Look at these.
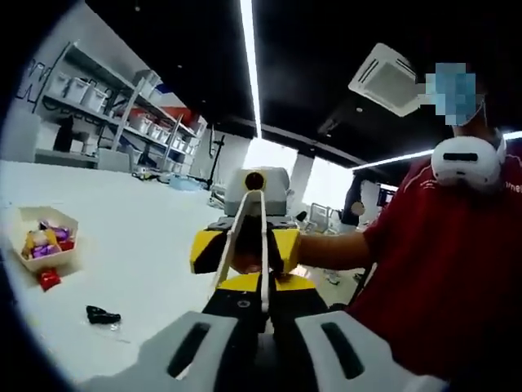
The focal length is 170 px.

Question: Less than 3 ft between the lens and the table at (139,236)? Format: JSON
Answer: {"value": true}

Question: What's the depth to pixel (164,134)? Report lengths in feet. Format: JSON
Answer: {"value_ft": 9.7}

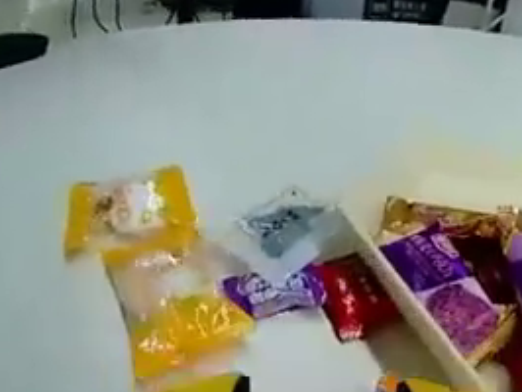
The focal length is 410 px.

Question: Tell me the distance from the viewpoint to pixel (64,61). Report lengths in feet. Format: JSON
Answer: {"value_ft": 1.4}

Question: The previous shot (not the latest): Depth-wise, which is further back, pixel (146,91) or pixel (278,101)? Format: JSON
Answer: {"value": "pixel (278,101)"}

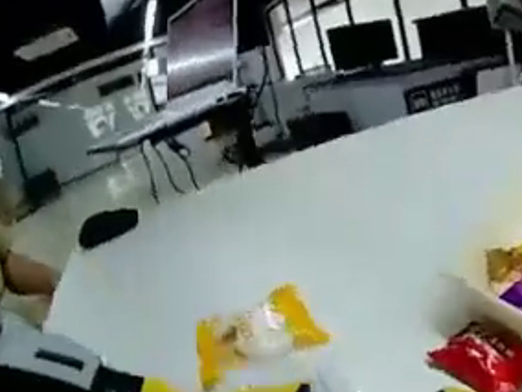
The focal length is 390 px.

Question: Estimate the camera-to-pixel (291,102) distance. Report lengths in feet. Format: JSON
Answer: {"value_ft": 15.5}

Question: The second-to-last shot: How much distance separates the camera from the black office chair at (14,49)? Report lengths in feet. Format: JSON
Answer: {"value_ft": 1.4}

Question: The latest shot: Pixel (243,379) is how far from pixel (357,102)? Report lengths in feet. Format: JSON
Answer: {"value_ft": 7.8}

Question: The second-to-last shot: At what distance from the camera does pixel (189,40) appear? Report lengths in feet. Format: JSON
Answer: {"value_ft": 1.7}

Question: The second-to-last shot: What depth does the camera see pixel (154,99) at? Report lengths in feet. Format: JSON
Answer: {"value_ft": 1.2}

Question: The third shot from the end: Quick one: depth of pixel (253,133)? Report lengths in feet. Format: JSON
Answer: {"value_ft": 18.0}

